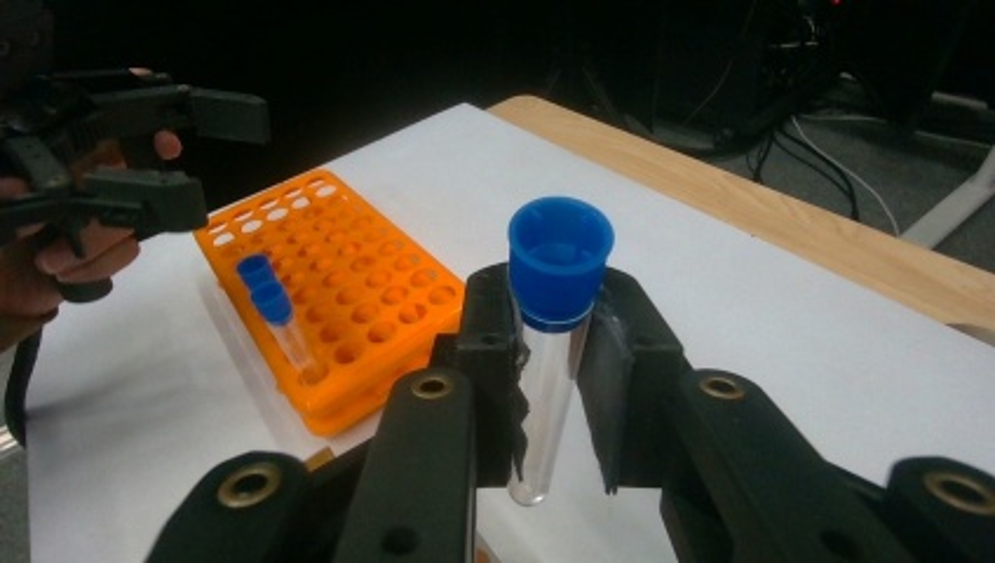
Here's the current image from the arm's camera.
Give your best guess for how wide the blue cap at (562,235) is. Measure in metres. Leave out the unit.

0.013

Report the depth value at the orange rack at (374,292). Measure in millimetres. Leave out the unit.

333

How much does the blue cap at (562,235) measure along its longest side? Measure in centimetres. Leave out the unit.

1.9

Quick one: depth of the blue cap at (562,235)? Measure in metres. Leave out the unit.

0.073

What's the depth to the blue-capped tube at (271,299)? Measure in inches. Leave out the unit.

9.4

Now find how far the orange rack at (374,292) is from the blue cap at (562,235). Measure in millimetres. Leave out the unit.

276

